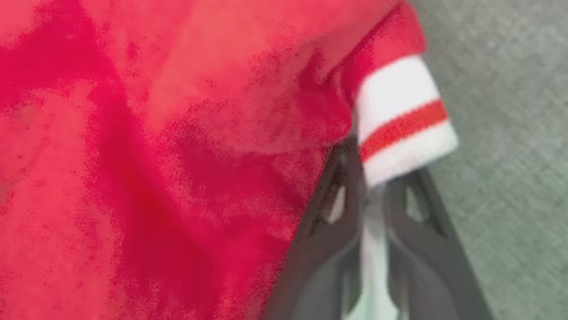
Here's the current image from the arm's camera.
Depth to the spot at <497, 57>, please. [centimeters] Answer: roughly 9.3 cm
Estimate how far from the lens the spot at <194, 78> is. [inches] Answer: roughly 3.3 in
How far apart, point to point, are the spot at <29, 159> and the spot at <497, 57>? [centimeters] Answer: roughly 9.5 cm
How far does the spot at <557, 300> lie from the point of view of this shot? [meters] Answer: roughly 0.100 m
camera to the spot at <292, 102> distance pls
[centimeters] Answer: roughly 8.8 cm
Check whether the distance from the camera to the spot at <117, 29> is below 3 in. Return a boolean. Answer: false
